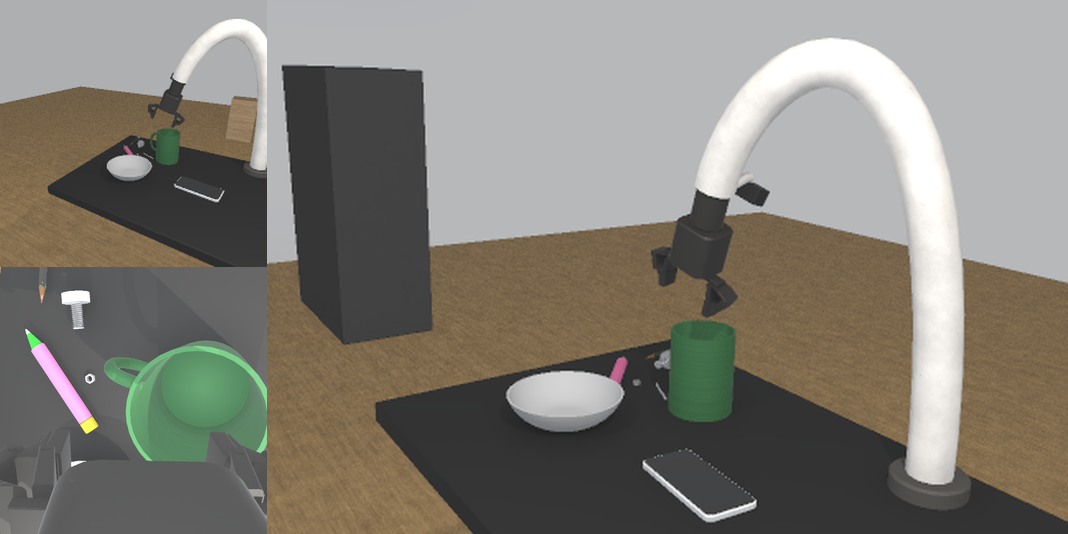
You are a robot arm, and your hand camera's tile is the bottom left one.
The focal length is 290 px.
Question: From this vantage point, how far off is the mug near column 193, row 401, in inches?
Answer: 11.4in

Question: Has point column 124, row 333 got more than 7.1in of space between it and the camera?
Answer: Yep

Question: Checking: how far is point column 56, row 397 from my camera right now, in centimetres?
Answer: 33.9cm

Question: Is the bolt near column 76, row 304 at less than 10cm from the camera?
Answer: Nope

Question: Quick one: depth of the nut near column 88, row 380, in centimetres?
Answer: 32.0cm

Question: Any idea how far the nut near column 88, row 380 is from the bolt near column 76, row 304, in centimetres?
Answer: 8.2cm

